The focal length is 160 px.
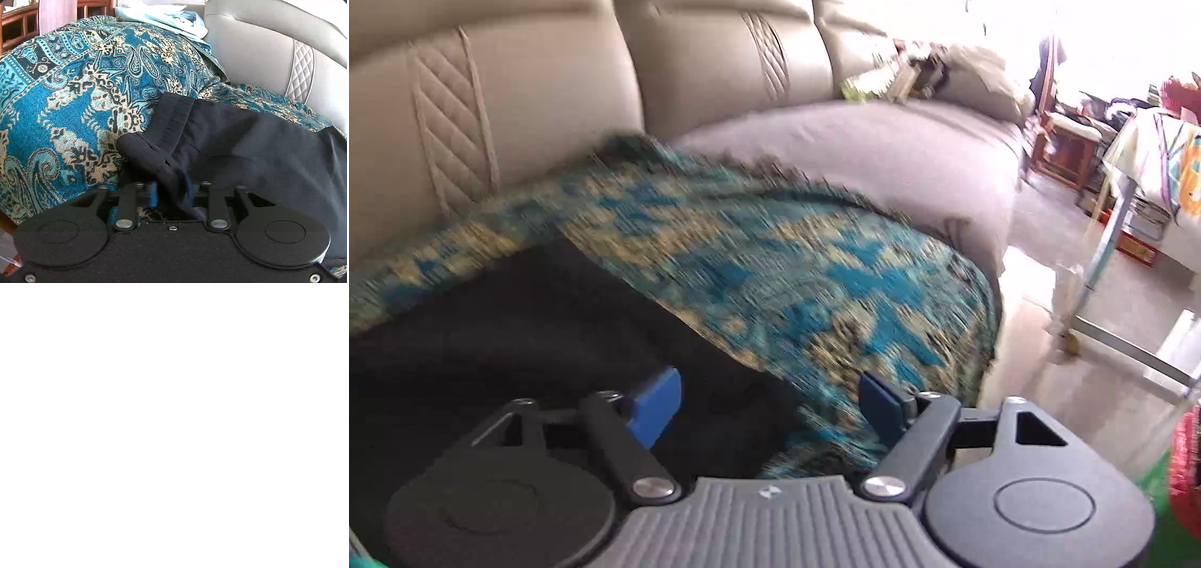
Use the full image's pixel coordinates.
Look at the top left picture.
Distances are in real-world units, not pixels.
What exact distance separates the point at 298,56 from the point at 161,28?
43.3cm

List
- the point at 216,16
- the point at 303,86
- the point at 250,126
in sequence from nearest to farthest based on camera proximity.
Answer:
the point at 250,126
the point at 303,86
the point at 216,16

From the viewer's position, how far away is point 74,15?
12.43 inches

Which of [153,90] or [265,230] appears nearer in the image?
[265,230]

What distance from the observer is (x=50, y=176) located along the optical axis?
107 millimetres

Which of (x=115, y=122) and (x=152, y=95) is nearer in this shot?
(x=115, y=122)

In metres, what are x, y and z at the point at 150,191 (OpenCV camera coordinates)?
(-0.013, 0.033, 0.094)

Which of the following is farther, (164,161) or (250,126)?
(250,126)

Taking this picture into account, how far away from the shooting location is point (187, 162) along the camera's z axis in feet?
0.574

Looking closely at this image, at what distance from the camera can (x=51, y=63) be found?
130mm

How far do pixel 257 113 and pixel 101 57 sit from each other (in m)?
0.237

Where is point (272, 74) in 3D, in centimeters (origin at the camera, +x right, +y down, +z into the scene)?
(31.3, -19.7, 40.9)

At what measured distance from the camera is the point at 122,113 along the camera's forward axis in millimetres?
184

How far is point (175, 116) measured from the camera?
0.205 meters

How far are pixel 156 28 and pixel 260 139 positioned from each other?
37.3 centimetres

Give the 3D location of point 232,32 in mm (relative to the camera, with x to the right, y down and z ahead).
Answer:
(200, -347, 428)

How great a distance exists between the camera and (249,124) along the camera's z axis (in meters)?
0.206

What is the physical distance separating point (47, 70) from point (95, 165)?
0.388ft

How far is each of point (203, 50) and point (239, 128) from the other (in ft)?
1.076

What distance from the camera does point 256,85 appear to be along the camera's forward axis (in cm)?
44.6

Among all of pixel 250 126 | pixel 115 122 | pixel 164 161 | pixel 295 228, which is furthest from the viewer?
pixel 250 126

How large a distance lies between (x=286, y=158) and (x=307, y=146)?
71mm

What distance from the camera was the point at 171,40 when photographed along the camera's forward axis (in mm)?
348
